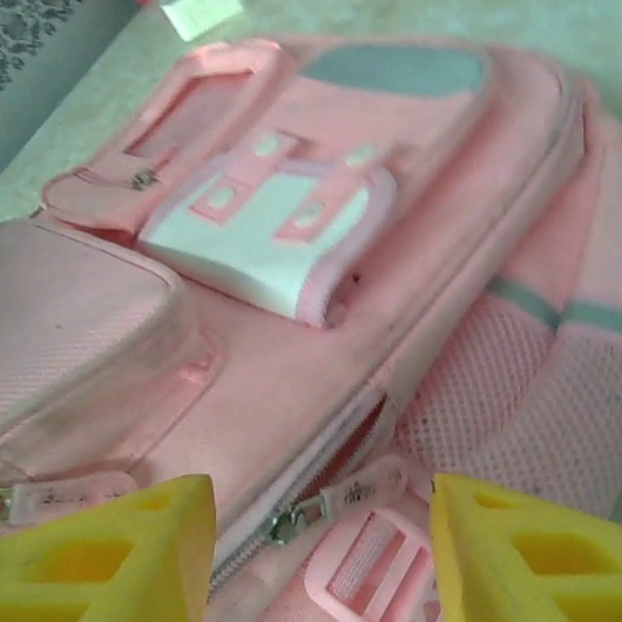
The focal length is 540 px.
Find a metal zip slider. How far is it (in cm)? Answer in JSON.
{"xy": [376, 485], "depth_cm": 17.1}
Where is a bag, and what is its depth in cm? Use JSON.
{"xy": [354, 267], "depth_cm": 19.9}
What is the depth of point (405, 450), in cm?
18.2
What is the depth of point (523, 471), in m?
0.166
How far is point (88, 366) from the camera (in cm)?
16.4
